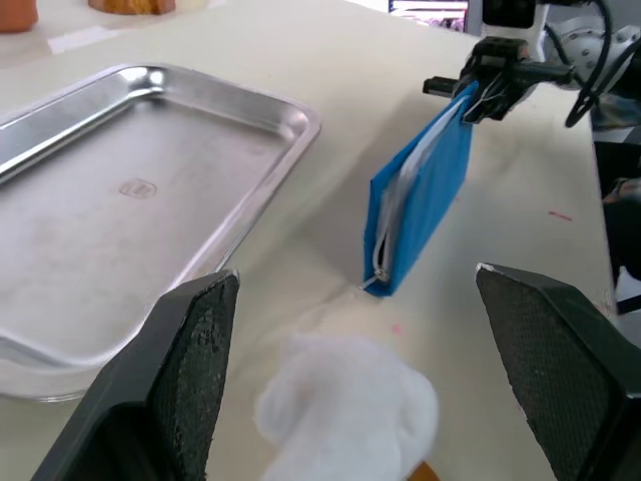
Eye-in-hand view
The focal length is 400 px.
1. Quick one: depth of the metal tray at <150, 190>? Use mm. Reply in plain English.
311 millimetres, roughly.
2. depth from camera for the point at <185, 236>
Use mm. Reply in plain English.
About 278 millimetres from the camera.
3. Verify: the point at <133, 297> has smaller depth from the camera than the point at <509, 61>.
yes
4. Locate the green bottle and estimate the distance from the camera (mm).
I can't answer that: there isn't a green bottle in the photo.
